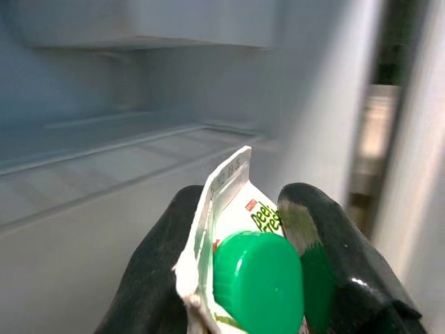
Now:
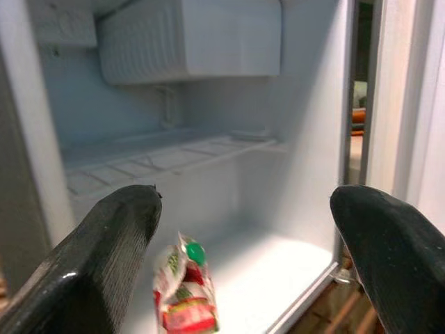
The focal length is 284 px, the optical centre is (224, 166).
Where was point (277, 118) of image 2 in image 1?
[266, 107]
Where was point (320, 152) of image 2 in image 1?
[322, 157]
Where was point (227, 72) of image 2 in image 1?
[201, 37]
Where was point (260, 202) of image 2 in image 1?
hidden
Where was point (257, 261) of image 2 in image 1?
hidden
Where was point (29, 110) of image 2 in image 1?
out of view
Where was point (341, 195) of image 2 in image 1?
on the gripper
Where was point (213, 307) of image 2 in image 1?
out of view
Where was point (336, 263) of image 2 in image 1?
hidden
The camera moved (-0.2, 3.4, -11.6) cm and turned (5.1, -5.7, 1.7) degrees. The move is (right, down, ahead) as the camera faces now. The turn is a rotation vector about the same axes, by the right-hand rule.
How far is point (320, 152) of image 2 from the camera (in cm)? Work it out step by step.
In image 1: (322, 157)
Lens distortion: small
With the camera's turn undone = (322, 157) rotated by (-5.1, 5.7, -1.7) degrees = (355, 179)
Disparity in x = 355 - 320 = 35 px
Pixels from centre = 355 - 224 = 131 px
Depth = (focal length * move right - pixels from centre * move ahead) / disparity = (284 * (-0.2) - 131 * (-11.6)) / 35 = (-56.8 - (-1519.6)) / 35 = 1462.8 / 35 = 41.8 cm
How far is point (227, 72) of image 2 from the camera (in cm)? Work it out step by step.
In image 1: (201, 37)
Lens distortion: small
With the camera's turn undone = (201, 37) rotated by (-5.1, 5.7, -1.7) degrees = (226, 67)
Disparity in y = 67 - 72 = -5 px, too small to triangulate
Depth by eye ~ 35.8 cm
